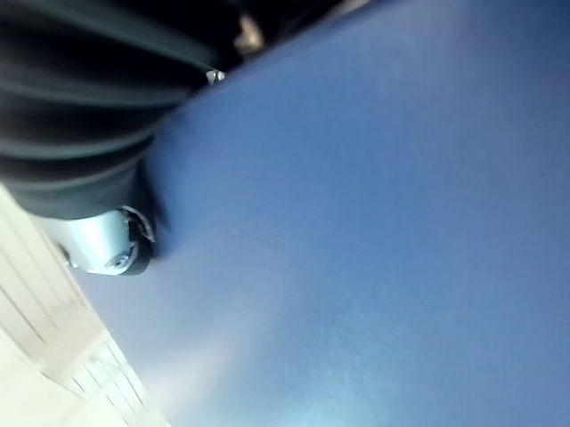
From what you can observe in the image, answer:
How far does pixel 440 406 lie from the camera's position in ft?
0.43

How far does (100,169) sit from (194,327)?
0.13 m

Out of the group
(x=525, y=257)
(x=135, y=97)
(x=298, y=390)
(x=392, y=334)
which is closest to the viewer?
(x=135, y=97)

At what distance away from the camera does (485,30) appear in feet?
0.25

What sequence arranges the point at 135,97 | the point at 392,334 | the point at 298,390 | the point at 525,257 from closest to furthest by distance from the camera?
the point at 135,97, the point at 525,257, the point at 392,334, the point at 298,390

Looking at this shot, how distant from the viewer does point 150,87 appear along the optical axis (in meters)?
0.07

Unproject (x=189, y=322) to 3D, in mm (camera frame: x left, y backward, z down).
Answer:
(57, -178, 65)

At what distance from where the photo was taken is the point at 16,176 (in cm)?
7.5

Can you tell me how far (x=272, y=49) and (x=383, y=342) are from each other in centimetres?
12.4

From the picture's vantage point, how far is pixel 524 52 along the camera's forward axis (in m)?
0.07

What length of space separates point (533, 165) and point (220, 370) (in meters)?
0.20

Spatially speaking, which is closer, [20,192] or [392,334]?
[20,192]

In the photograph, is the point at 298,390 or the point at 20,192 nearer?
the point at 20,192

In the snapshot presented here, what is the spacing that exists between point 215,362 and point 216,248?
9.2 centimetres

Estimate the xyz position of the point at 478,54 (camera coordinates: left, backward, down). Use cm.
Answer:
(-5.8, -7.7, -4.8)

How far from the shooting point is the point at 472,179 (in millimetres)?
89

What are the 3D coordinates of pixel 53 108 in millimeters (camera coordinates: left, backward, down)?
(52, -64, -27)

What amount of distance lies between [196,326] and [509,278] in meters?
0.16

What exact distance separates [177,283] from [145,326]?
0.095 feet

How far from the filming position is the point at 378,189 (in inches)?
3.64

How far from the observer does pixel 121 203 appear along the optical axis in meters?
0.10

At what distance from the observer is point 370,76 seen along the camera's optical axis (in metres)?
0.09

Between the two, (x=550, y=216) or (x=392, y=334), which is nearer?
(x=550, y=216)
